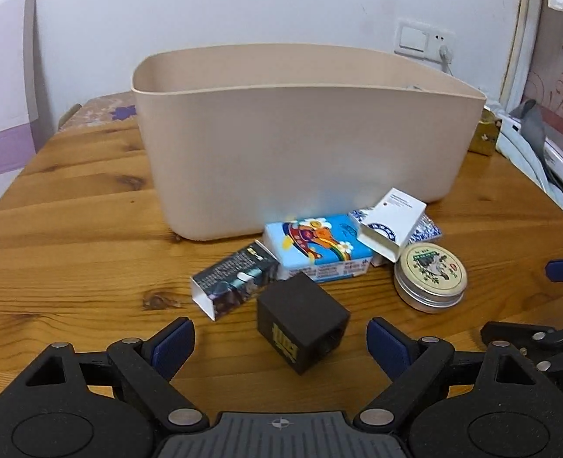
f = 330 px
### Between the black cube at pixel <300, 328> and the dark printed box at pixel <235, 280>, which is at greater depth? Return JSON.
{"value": "dark printed box"}

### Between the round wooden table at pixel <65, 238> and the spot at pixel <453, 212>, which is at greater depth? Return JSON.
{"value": "spot at pixel <453, 212>"}

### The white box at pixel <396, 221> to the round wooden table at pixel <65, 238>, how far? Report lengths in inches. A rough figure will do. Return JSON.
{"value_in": 11}

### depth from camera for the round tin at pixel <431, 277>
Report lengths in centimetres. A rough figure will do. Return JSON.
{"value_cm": 19}

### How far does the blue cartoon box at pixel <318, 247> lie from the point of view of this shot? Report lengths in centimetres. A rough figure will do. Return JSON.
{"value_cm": 21}

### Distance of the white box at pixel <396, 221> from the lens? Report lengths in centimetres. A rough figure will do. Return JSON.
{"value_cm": 21}

